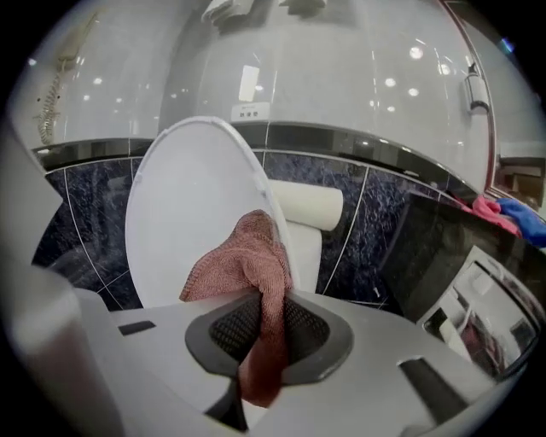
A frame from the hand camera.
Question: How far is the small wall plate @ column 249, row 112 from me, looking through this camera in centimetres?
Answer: The scene depth at the small wall plate @ column 249, row 112 is 24.6 cm.

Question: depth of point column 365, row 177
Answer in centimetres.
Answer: From the viewpoint of this photo, point column 365, row 177 is 23.3 cm away.

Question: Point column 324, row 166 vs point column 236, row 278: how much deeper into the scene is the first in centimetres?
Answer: The difference in camera distance, point column 324, row 166 minus point column 236, row 278, is 14.8 cm.

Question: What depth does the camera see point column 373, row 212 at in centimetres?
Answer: The picture puts point column 373, row 212 at a depth of 25.2 cm.

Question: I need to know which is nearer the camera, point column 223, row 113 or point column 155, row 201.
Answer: In the depth comparison of point column 223, row 113 and point column 155, row 201, the closer one is point column 155, row 201.

